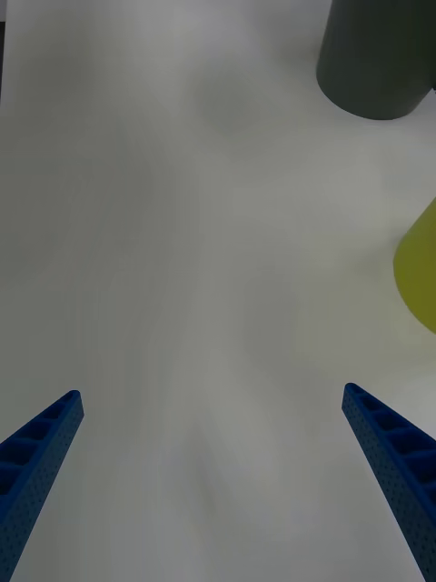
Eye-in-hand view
depth reading for the surface at column 102, row 56 (centimetres) ... 49.8
measured depth of the surface at column 183, row 558 (centimetres) ... 27.5
Euclidean distance the surface at column 107, row 522 to the surface at column 183, row 558 (centimetres) ... 6.6
